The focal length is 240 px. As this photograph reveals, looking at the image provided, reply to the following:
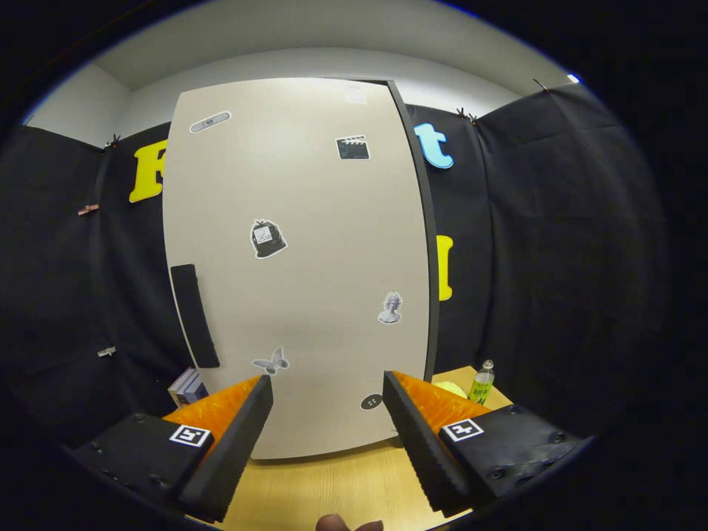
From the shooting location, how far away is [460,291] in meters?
0.970

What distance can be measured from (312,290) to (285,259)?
2.24 inches

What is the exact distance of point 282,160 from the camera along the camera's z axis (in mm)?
271

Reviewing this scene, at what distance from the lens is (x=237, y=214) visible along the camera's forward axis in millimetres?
259

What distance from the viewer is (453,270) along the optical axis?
95.7 cm

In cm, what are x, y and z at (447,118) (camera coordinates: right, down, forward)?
(48.4, -82.5, 90.9)

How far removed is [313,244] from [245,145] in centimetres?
17.6

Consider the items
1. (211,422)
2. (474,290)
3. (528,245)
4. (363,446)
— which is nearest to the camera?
(211,422)

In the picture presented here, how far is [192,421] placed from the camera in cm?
6.9

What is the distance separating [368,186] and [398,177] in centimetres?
5.2

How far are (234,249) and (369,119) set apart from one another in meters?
0.292

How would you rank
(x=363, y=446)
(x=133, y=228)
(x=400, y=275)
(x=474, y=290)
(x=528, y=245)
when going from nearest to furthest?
(x=400, y=275) → (x=363, y=446) → (x=133, y=228) → (x=528, y=245) → (x=474, y=290)

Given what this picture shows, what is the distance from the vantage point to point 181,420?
66mm

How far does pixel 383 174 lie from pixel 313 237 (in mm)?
144

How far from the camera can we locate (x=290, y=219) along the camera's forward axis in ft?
0.920

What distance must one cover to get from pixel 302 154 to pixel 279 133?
0.164 feet

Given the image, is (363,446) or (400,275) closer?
(400,275)

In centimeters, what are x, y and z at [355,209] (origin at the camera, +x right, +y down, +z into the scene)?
(0.3, -8.3, 30.6)

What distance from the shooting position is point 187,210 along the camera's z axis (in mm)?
237

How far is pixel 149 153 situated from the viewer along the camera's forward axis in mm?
631

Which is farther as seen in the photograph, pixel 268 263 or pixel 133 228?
pixel 133 228

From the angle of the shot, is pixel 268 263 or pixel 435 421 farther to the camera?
pixel 268 263

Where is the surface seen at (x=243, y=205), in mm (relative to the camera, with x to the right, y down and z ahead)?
(-131, -85, 260)
